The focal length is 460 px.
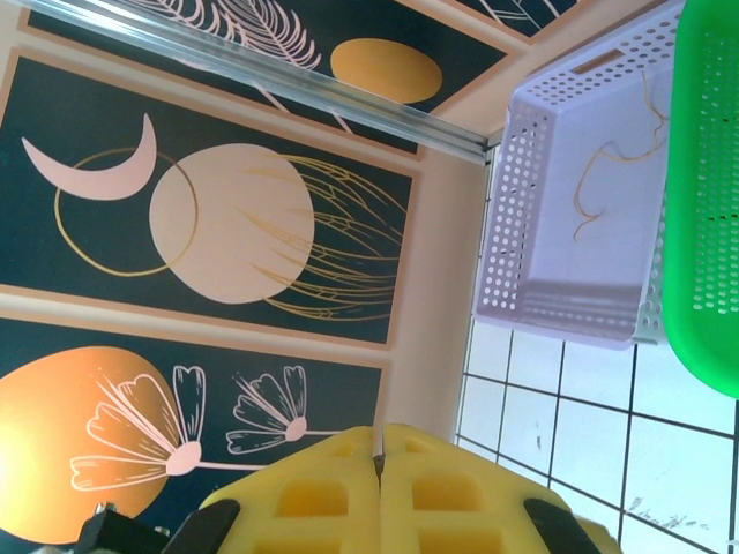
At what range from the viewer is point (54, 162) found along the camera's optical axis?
624mm

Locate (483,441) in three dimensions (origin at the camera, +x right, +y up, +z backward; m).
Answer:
(0.172, -0.241, -0.687)

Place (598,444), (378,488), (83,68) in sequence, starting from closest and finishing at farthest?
1. (378,488)
2. (598,444)
3. (83,68)

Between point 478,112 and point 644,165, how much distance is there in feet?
1.095

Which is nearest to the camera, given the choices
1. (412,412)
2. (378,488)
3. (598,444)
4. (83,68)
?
(378,488)

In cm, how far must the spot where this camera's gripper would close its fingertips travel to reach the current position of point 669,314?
36.1

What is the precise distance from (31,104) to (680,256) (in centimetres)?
78.8

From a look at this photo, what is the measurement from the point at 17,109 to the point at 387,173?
55.0cm

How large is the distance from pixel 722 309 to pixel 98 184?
74.4 centimetres

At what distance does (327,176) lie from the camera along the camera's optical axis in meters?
0.776

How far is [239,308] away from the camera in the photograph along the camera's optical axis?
0.713 m

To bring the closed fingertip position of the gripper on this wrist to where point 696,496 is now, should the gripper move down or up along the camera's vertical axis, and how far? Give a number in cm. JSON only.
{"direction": "down", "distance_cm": 16.0}

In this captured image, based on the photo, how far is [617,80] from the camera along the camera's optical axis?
55.3cm

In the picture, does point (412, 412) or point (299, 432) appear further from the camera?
point (412, 412)

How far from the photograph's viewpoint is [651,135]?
51.1 cm

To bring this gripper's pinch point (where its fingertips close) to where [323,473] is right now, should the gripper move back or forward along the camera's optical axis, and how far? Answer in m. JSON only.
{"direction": "back", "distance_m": 0.022}

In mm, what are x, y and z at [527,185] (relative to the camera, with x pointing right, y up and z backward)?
(227, 139, -654)

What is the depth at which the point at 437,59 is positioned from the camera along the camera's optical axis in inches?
25.74

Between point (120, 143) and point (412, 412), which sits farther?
point (412, 412)

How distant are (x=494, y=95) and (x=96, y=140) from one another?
60.0cm

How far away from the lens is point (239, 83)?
0.722m

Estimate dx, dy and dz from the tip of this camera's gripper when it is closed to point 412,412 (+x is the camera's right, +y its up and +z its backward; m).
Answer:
(0.076, -0.199, -0.721)

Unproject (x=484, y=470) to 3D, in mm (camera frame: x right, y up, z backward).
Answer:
(18, -29, -70)

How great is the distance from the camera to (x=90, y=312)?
63.4cm

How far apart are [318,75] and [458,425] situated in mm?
616

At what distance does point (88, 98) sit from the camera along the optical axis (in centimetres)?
64.1

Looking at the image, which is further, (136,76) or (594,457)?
(136,76)
